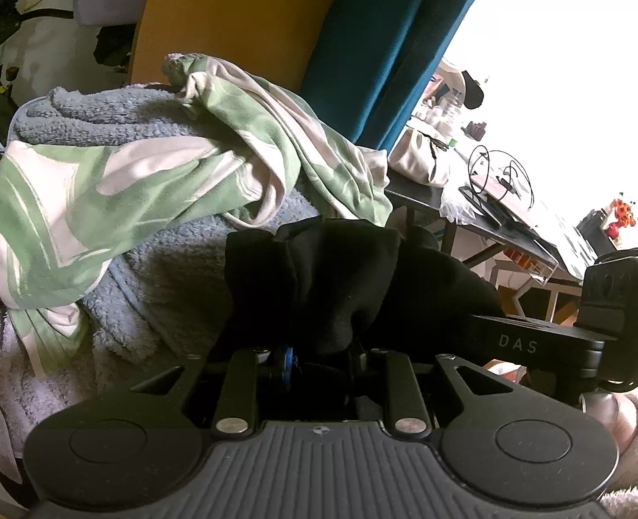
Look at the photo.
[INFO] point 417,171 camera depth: 60.3 cm
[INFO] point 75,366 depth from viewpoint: 16.5 cm
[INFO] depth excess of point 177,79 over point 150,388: 14.1 cm
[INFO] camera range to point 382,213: 33.6 cm
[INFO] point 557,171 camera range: 113.9 cm
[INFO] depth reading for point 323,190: 26.7 cm
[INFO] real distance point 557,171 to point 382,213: 143.2 cm
